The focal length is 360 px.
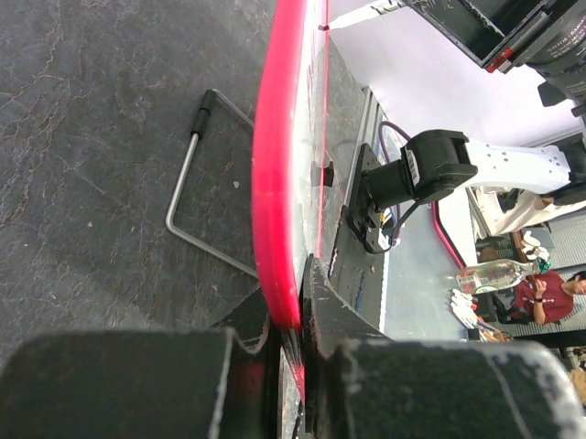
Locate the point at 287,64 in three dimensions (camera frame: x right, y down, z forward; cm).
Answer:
(-0.2, -2.8, 6.3)

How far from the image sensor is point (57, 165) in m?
0.20

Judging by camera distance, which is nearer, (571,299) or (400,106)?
(400,106)

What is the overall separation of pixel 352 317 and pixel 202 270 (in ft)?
0.63

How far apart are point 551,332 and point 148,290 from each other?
11.815 ft

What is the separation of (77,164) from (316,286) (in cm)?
17.6

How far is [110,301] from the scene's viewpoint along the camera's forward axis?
20.3cm

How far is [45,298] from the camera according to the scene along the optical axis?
17.8cm

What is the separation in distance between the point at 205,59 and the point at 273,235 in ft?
1.07

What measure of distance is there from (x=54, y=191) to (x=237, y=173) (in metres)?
0.16

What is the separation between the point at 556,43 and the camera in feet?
0.89

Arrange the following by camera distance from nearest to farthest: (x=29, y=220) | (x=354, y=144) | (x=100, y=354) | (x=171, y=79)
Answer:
(x=100, y=354) → (x=29, y=220) → (x=171, y=79) → (x=354, y=144)

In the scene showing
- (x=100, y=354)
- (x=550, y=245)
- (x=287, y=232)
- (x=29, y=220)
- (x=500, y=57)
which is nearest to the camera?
(x=100, y=354)

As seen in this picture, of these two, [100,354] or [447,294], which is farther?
[447,294]

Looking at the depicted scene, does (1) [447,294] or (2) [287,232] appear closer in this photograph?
(2) [287,232]

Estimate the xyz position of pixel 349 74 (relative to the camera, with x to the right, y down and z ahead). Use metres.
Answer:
(0.096, -0.278, 0.682)

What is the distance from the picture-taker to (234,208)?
310 millimetres

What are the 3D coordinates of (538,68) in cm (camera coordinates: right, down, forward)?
(20.3, -12.9, 30.0)

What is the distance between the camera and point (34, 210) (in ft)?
0.61

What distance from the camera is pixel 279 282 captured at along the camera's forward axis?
0.224ft

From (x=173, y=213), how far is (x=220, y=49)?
0.654ft

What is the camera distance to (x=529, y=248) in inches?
123.13

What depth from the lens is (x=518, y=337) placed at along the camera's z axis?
3.44 metres
